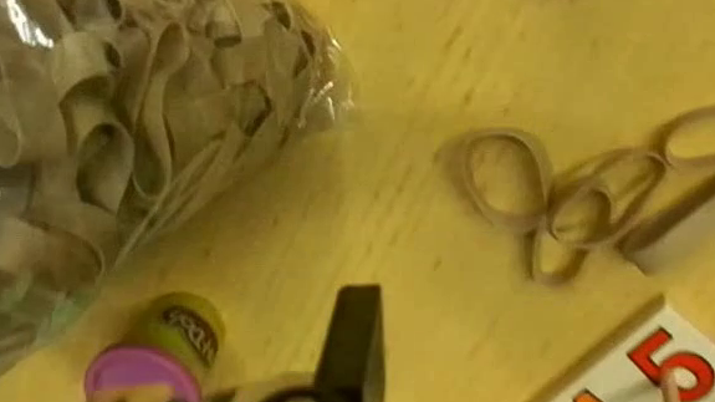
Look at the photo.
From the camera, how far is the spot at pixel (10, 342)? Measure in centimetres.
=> I'd say 25.5 centimetres.
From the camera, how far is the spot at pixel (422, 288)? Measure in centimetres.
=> I'd say 41.2 centimetres.
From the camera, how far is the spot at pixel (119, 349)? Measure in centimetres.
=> I'd say 39.9 centimetres.
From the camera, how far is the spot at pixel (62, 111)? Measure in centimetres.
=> I'd say 24.9 centimetres.
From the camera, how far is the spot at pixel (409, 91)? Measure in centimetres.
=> I'd say 37.3 centimetres.
